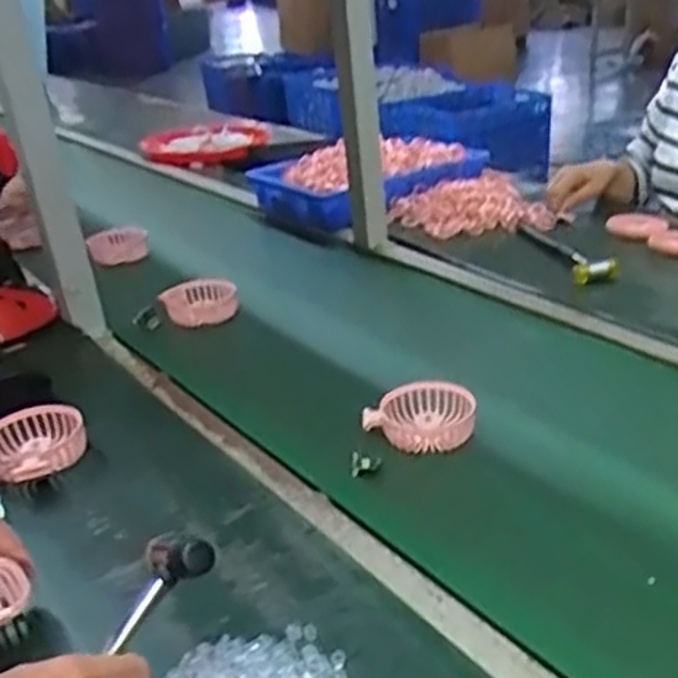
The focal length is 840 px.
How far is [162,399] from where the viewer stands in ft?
3.024

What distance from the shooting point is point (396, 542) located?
0.663 m

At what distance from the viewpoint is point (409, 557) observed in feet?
2.106

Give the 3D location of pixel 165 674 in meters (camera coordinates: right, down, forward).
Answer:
(-0.112, 0.218, 0.542)

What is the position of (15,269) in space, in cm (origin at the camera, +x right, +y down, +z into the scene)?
(-47.3, -9.8, 130.7)

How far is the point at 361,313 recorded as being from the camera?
132.3 centimetres

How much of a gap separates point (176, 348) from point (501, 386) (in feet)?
1.432

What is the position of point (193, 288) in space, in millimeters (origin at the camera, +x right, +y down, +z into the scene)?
(-192, -65, 1159)

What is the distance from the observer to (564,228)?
1350 mm

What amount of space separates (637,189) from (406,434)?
3.136 feet

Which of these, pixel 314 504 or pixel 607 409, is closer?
pixel 314 504

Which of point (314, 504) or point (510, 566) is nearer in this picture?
point (510, 566)

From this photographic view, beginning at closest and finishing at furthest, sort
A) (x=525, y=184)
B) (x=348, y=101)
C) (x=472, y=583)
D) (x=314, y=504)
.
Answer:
(x=472, y=583) → (x=314, y=504) → (x=348, y=101) → (x=525, y=184)

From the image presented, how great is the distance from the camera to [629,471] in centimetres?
85.7

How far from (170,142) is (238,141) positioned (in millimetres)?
173

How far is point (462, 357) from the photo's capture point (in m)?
1.095

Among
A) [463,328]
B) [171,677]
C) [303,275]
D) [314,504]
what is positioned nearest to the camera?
[171,677]

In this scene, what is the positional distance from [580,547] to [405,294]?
2.273 ft

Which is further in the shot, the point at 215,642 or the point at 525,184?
the point at 525,184

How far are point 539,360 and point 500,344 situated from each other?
6.6cm

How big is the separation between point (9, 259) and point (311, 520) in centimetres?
79.8

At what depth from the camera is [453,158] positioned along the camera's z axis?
156.7 cm

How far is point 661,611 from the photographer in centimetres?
56.7
